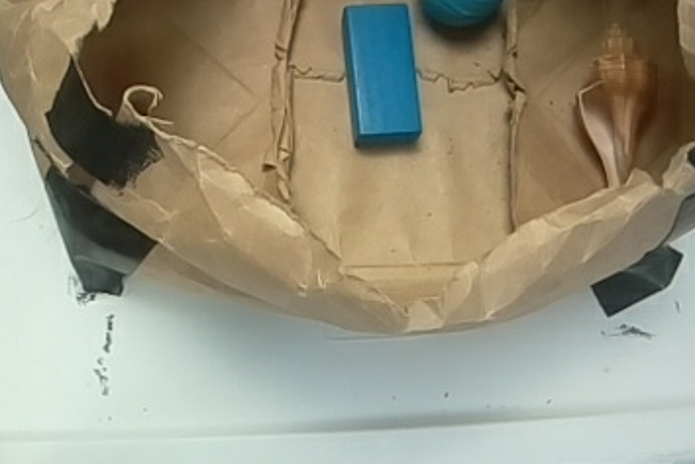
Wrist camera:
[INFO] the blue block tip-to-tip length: 6.5 cm
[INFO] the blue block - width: 3.1 cm
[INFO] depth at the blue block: 29.0 cm
